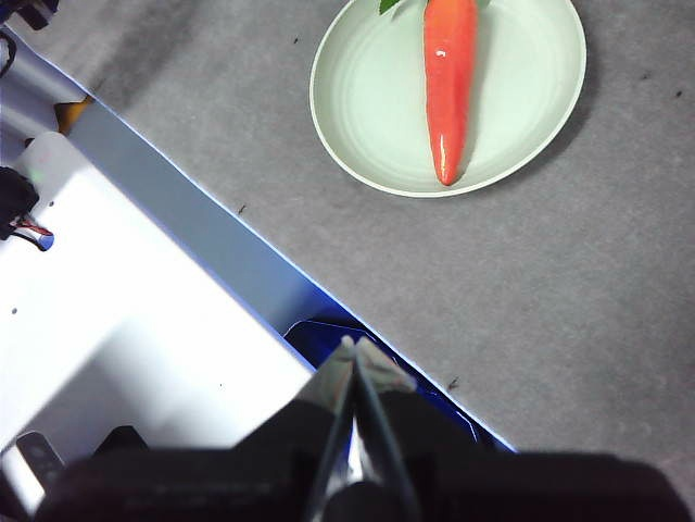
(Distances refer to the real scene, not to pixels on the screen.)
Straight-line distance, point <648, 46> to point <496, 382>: 0.256 metres.
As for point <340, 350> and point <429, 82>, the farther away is point <429, 82>.
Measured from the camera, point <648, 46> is 0.343 metres away.
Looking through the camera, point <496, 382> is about 0.318 metres away.
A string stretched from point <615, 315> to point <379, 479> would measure 0.266 metres.
